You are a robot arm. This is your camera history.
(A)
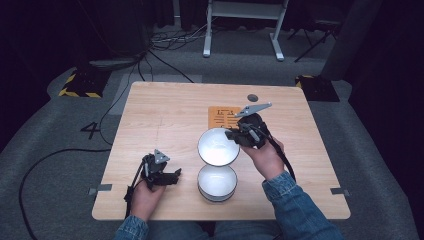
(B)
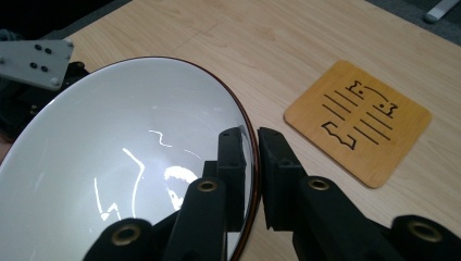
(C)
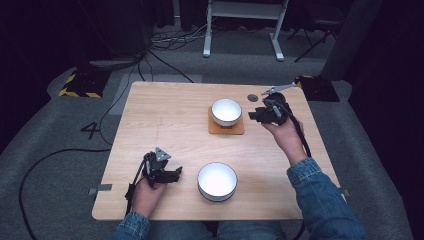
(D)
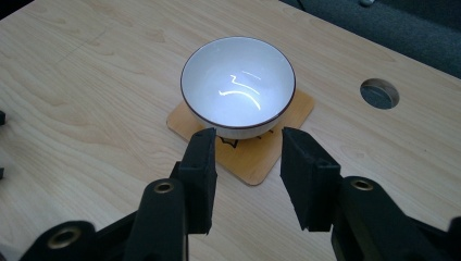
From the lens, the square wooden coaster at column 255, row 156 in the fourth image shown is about 27 cm away.
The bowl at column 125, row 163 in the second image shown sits 18 cm from the camera.
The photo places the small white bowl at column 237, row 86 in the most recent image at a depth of 25 cm.
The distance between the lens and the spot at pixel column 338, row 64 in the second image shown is 34 cm.
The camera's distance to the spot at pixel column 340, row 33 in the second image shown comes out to 37 cm.
